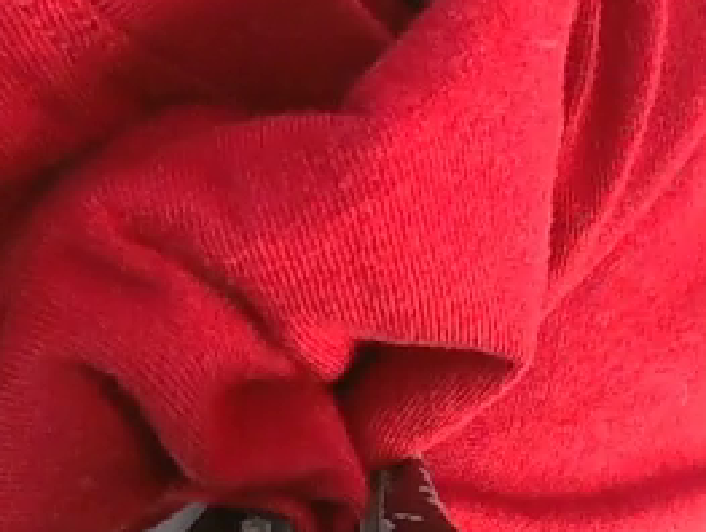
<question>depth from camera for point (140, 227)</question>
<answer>10.2 centimeters from the camera.</answer>
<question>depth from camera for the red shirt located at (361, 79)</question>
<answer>11.1 centimeters from the camera.</answer>
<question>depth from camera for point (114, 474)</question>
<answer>10.7 centimeters from the camera.</answer>
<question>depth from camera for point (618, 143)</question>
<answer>13.8 centimeters from the camera.</answer>
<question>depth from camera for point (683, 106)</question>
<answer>14.3 centimeters from the camera.</answer>
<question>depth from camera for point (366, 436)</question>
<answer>12.0 centimeters from the camera.</answer>
